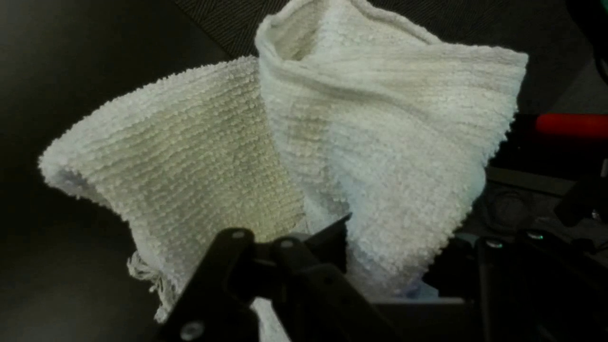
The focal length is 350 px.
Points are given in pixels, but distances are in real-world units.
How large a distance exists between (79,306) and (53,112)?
117 millimetres

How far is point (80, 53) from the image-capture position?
0.189 m

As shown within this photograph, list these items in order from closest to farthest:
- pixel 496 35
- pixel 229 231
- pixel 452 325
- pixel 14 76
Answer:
pixel 452 325 < pixel 229 231 < pixel 14 76 < pixel 496 35

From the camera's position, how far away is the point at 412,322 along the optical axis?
86mm

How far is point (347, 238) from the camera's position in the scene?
0.134 m

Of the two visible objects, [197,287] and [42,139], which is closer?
[197,287]

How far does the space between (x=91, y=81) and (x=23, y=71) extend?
3.2 cm

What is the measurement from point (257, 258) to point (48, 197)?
0.503 ft

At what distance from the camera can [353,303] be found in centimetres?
8.2

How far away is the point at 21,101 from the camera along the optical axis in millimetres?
186

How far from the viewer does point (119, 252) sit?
21.4cm

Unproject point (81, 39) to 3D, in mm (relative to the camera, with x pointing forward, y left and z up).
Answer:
(188, 121, 72)

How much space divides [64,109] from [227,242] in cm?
14.2

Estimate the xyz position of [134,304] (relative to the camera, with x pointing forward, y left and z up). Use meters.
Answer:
(0.222, 0.108, -0.084)

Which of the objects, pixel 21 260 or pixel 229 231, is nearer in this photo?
pixel 229 231

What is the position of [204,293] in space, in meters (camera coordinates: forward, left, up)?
(0.093, 0.027, -0.032)

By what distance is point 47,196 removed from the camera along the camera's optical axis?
0.198m

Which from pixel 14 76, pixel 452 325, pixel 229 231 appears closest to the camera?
pixel 452 325

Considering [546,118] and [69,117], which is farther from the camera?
[546,118]

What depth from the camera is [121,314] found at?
0.724 ft

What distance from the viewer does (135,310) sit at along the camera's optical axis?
0.730 feet
